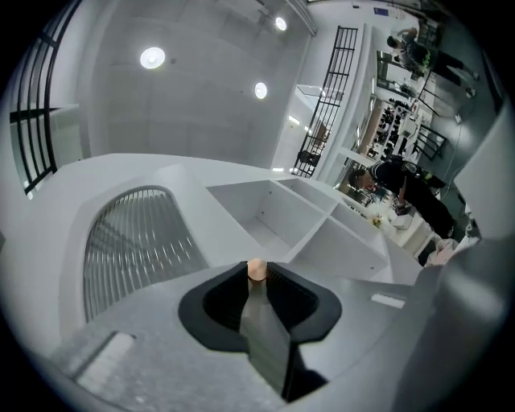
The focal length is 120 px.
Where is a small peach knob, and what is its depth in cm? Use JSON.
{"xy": [256, 268], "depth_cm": 8.5}
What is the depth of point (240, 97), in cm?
368.2
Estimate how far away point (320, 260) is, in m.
0.50
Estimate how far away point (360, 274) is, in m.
0.38
